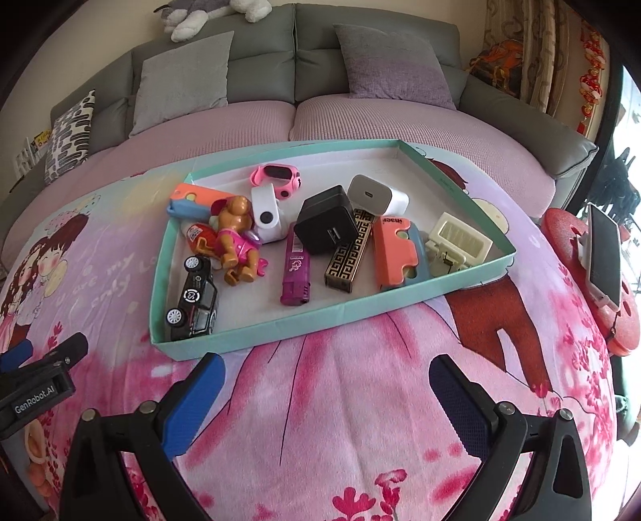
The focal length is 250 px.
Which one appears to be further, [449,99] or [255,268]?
[449,99]

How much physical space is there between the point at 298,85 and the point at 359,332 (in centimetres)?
97.6

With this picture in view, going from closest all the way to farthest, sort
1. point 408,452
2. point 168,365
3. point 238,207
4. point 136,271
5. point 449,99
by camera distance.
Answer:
point 408,452 < point 168,365 < point 238,207 < point 136,271 < point 449,99

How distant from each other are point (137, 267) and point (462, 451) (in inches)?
12.57

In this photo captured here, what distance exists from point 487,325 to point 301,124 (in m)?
0.560

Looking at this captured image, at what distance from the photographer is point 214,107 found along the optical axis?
61.0 cm

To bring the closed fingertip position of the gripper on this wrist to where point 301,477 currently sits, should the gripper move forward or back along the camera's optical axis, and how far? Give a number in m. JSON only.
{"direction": "back", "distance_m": 0.023}

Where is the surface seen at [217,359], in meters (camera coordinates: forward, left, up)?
(0.100, 0.048, -0.034)

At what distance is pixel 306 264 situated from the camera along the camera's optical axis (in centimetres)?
18.3

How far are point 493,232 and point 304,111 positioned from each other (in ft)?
2.125

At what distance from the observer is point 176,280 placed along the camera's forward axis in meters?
0.185

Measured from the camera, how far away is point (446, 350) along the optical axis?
150 mm

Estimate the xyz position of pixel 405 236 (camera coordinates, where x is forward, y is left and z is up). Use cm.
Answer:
(18.7, -6.4, 3.7)

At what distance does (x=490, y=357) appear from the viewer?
0.143m

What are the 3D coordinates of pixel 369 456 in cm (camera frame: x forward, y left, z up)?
(11.4, -2.6, -9.9)

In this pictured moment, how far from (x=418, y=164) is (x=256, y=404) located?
31.0cm

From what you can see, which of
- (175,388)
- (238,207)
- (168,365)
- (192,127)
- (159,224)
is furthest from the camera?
(192,127)

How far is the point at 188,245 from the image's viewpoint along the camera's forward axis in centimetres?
21.1

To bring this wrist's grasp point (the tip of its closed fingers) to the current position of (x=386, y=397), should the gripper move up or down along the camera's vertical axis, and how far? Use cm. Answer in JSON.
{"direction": "down", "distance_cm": 3.3}

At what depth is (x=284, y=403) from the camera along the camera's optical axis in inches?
5.30

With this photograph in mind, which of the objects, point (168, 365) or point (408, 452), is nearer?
point (408, 452)

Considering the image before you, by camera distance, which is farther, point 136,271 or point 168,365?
point 136,271

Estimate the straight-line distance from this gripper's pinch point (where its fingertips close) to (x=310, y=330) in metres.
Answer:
0.031

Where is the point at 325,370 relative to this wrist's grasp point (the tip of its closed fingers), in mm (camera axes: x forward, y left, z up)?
(18, 1, -18)

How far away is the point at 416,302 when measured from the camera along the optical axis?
0.169 meters

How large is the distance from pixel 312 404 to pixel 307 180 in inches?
9.29
